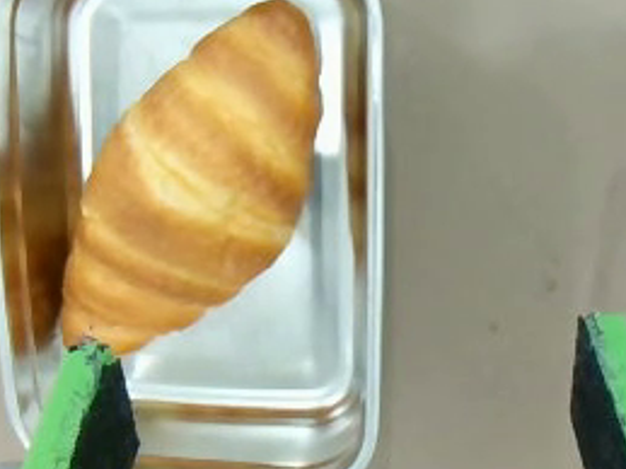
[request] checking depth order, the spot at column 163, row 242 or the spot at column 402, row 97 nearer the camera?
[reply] spot at column 163, row 242
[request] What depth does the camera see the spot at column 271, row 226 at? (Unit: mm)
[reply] 277
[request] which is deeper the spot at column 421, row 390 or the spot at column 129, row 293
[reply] spot at column 421, row 390
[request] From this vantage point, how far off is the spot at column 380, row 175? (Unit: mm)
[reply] 303
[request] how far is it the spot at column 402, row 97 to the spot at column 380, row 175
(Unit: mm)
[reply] 31
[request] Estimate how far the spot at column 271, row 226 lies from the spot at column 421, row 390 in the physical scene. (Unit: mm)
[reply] 98
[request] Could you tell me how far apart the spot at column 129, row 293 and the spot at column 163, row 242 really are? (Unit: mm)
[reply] 25
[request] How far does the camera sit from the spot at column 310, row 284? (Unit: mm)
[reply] 328
